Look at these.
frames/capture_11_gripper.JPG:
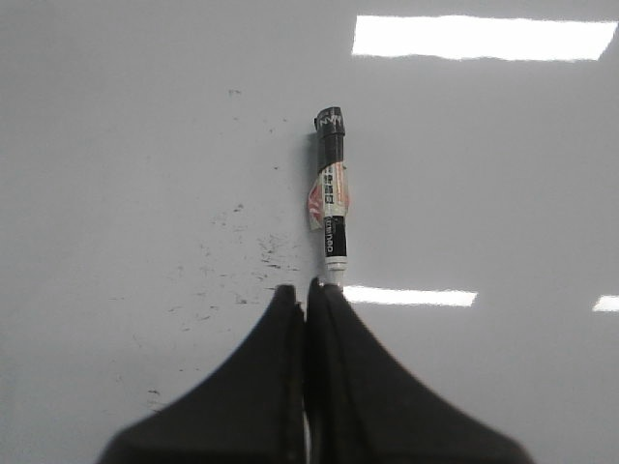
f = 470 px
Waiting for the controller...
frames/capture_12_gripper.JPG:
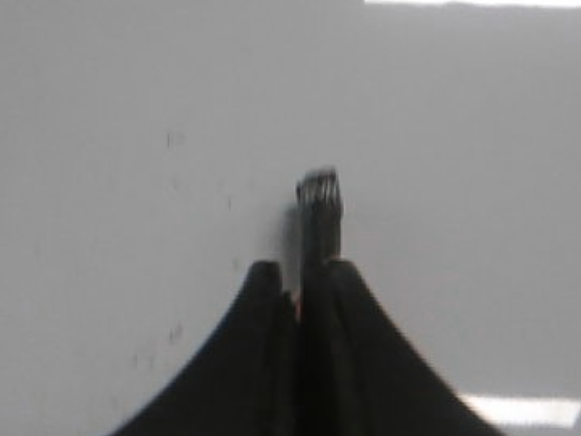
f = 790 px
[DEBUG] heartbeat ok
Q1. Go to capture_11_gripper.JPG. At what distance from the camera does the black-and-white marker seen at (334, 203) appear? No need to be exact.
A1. 13in.

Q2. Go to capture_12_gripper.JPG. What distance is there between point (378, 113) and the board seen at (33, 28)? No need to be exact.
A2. 7in.

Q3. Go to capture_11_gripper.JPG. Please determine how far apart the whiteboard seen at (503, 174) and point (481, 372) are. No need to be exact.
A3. 6in.

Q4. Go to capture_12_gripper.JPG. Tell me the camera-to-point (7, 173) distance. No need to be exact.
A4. 16in.

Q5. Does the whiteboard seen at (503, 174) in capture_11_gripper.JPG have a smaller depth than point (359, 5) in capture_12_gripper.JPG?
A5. Yes.

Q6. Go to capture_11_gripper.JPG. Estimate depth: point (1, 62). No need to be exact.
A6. 14in.

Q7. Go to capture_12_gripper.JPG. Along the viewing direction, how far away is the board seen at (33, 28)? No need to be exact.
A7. 16in.

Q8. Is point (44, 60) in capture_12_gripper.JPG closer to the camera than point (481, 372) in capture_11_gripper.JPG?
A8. No.

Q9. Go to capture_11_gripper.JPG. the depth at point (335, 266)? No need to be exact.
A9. 12in.

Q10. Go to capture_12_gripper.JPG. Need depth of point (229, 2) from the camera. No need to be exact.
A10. 17in.

